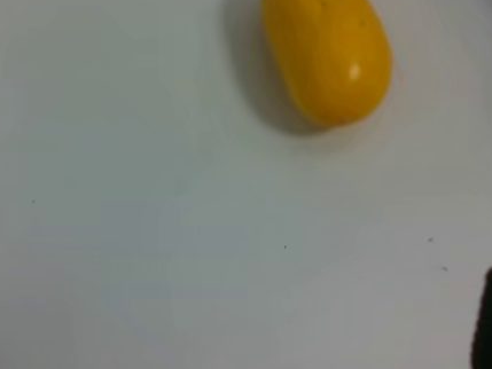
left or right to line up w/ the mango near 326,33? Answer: right
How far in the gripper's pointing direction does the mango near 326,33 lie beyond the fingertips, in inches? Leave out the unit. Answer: 9.8
